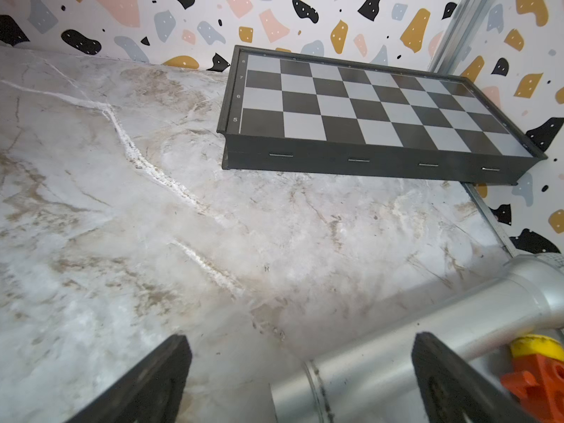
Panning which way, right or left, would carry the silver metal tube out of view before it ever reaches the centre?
left
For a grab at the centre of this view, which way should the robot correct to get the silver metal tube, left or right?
right
